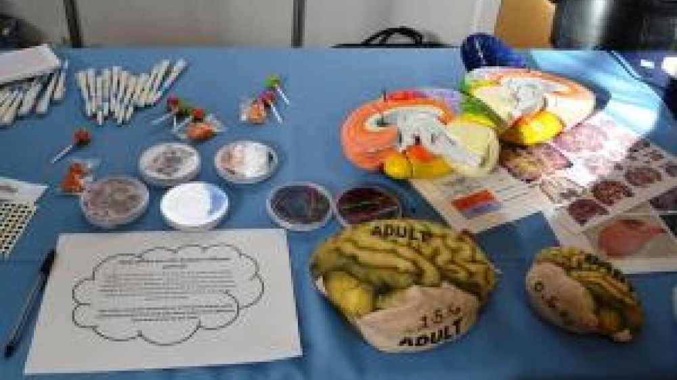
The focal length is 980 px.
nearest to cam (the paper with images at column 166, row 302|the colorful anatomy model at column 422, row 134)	the paper with images
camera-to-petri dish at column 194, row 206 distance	124cm
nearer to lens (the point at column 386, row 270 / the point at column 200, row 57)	the point at column 386, row 270
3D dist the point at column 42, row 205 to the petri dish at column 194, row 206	19cm
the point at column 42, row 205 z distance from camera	124cm
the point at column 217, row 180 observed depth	130cm
